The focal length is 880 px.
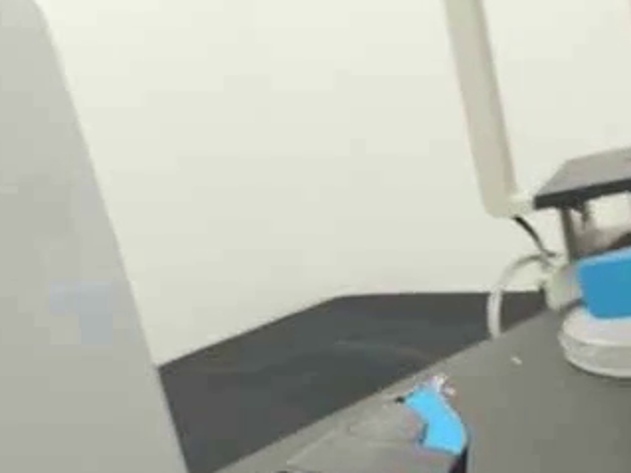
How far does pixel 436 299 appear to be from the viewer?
1141 millimetres

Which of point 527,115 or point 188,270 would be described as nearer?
point 527,115

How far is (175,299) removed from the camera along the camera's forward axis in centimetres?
118.6

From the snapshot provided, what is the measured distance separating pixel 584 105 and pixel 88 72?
0.594 m

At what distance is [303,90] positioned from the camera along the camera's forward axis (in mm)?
1244

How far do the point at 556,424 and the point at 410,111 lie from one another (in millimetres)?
811

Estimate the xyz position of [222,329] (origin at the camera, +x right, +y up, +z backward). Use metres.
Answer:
(-0.131, -0.131, -1.233)

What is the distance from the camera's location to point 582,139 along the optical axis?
36.73 inches

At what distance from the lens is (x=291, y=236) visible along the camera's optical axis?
1312mm

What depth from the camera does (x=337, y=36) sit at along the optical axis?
3.863 feet

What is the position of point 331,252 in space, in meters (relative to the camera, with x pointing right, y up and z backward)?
(0.023, -0.024, -1.296)

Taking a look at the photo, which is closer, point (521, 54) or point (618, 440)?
point (618, 440)

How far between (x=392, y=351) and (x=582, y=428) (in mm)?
626

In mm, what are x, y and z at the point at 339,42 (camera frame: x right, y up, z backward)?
(30, 249, -1176)

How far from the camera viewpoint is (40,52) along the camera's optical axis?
0.382 metres

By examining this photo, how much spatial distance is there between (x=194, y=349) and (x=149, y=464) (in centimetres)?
81.7

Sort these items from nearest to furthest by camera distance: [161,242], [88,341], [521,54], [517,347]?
[88,341] → [517,347] → [521,54] → [161,242]

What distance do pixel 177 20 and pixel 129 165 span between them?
0.682ft

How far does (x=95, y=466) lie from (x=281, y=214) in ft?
3.084

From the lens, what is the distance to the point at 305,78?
1.236 metres

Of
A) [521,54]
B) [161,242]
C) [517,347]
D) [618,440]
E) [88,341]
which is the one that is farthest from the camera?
[161,242]

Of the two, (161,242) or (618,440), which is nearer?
(618,440)

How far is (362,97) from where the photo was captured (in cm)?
117.4
